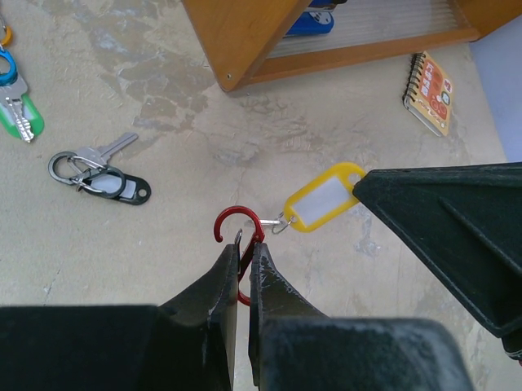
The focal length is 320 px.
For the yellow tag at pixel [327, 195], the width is 0.021 metres.
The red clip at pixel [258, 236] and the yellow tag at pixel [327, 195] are 0.040 metres apart.
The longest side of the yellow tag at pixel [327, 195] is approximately 0.045 metres.
